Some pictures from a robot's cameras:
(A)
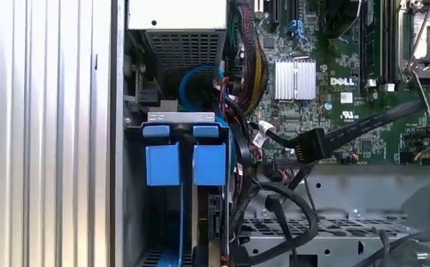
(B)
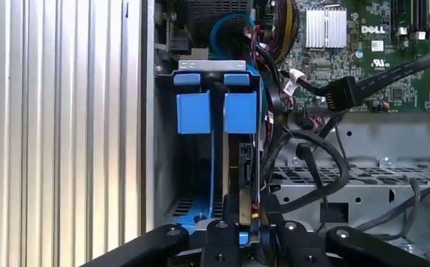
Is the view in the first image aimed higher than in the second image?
yes

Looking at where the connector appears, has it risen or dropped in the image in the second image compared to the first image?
risen

